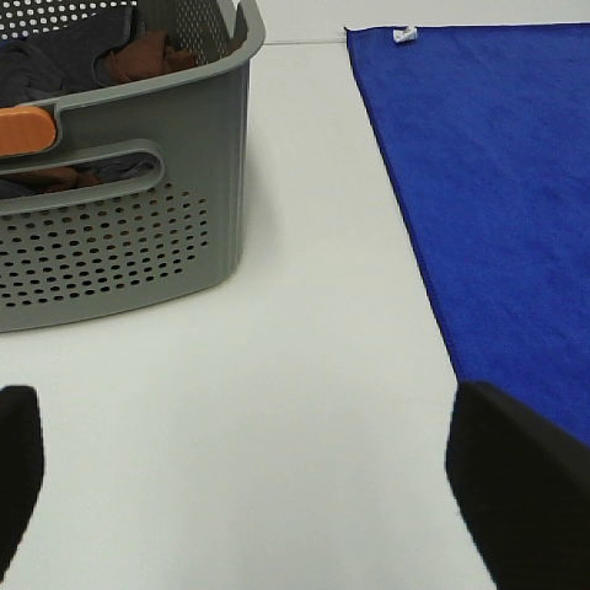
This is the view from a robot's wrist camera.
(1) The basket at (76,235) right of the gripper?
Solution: no
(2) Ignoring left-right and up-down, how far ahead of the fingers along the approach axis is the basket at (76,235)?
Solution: 25.4 centimetres or so.
